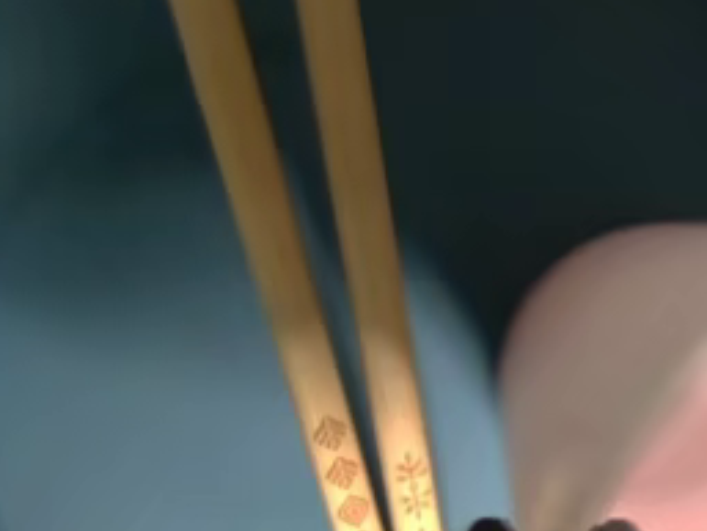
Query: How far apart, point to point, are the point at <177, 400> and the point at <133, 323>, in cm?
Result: 1.4 centimetres
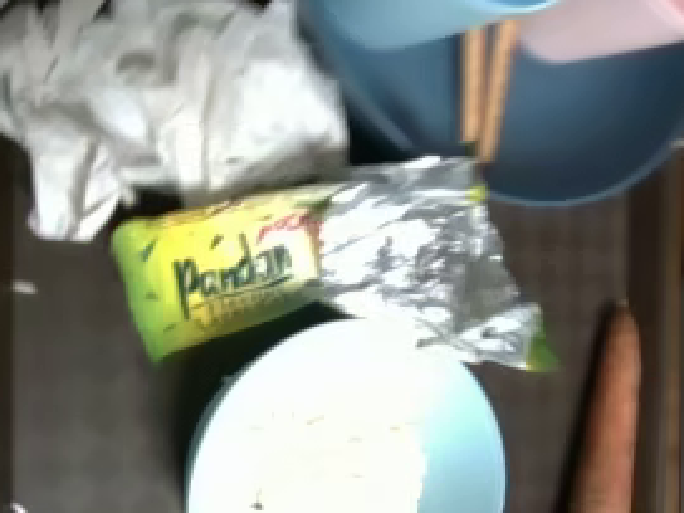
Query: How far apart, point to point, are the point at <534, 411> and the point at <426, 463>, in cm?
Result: 7.1 centimetres
